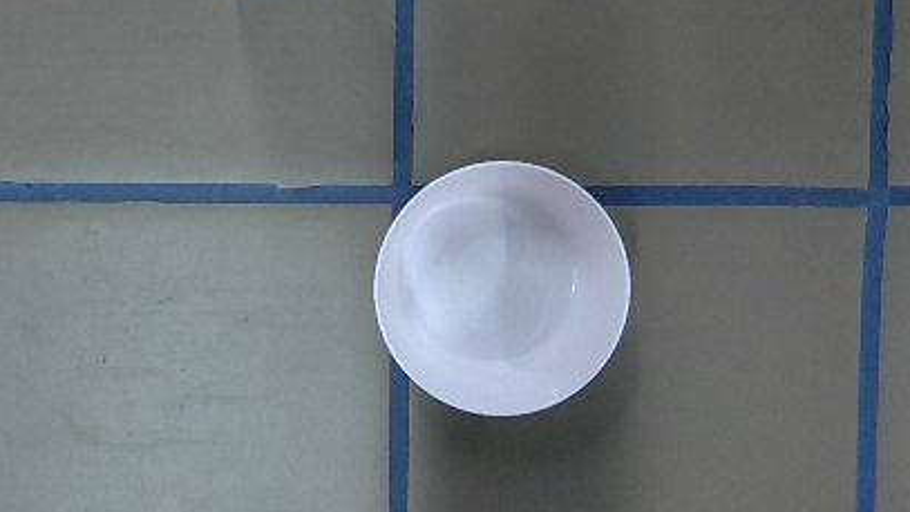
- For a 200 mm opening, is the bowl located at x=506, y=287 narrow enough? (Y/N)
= Y
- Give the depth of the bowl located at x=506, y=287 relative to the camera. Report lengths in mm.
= 526
